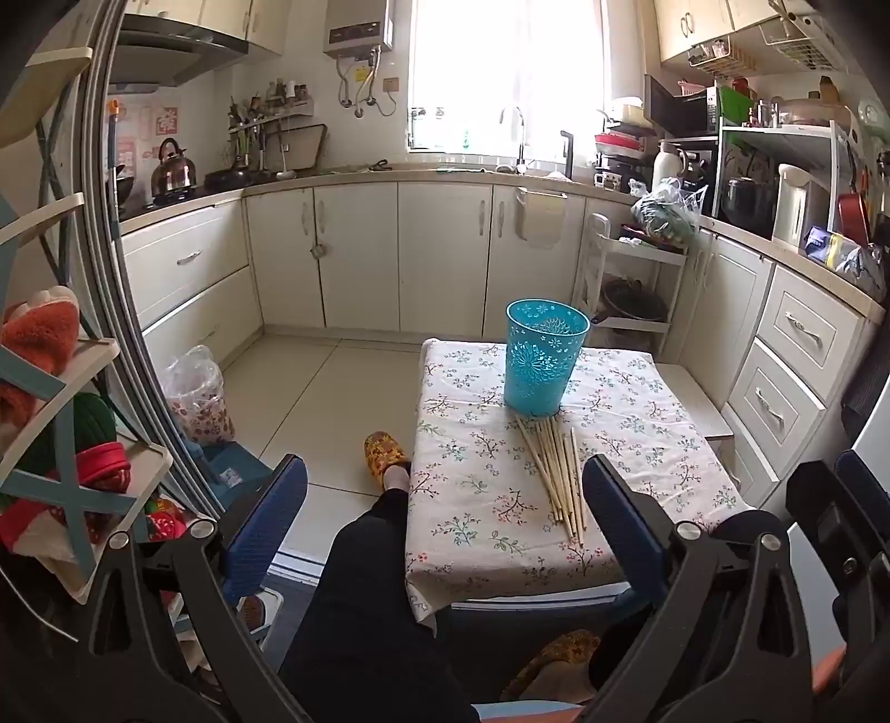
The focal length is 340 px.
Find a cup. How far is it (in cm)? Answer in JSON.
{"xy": [533, 337], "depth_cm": 46.5}
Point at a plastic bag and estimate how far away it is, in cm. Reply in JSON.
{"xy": [193, 380], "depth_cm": 84.6}
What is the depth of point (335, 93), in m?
1.38
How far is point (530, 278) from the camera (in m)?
1.34
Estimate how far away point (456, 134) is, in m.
1.54
